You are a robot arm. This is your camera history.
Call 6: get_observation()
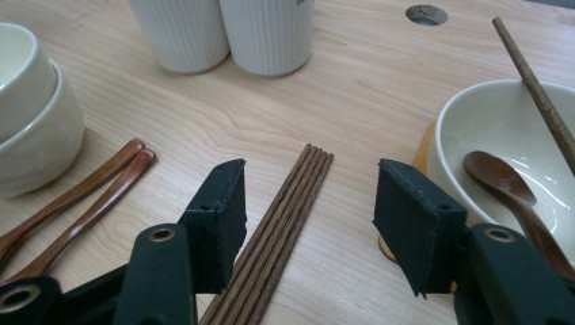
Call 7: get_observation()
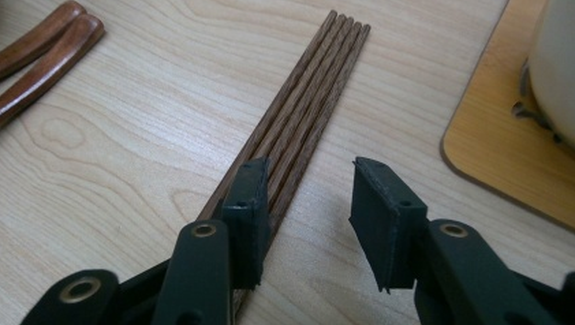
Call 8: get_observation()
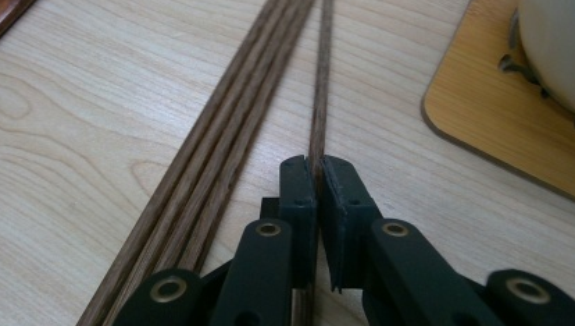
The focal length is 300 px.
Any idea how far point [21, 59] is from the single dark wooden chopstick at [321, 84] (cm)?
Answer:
13.6 cm
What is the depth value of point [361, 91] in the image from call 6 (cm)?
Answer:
28.5 cm
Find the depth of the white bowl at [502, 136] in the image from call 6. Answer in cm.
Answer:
20.6 cm
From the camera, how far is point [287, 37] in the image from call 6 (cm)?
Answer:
26.5 cm
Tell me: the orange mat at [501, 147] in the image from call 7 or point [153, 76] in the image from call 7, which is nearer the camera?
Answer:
the orange mat at [501, 147] in the image from call 7
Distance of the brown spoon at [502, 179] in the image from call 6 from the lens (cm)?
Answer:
19.3 cm
